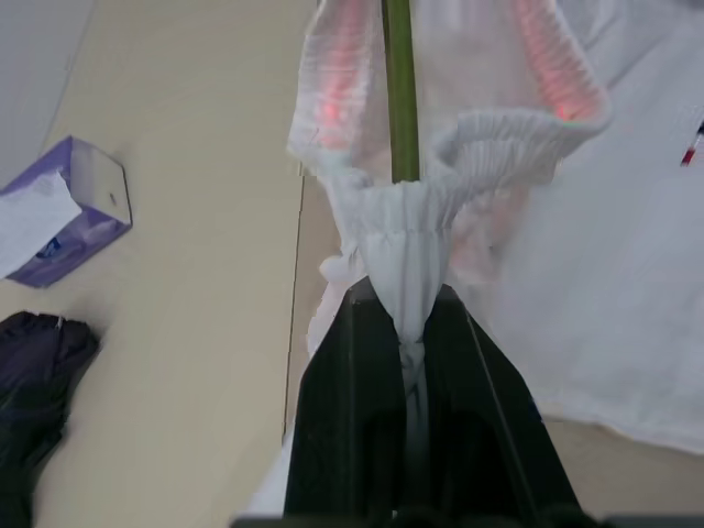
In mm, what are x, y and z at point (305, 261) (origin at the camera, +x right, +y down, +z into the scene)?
(-34, -3, 311)

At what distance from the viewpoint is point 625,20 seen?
265mm

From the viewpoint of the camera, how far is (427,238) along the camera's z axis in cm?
7.1

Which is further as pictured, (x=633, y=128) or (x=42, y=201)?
(x=42, y=201)

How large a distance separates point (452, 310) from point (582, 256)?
0.189 metres

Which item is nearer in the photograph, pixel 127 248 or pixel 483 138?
pixel 483 138

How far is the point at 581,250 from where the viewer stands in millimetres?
229

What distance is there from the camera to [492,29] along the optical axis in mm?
116

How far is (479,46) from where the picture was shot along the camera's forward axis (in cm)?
11.9

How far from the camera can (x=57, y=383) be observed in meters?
0.343

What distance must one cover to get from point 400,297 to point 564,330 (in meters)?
0.183

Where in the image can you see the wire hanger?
(398, 89)

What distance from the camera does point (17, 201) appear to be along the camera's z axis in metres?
0.383

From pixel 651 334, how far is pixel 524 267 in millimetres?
67

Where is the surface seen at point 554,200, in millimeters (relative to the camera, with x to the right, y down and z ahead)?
(113, -36, 241)

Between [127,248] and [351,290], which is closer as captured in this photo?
[351,290]

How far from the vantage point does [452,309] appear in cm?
7.1

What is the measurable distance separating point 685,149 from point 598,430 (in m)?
0.159
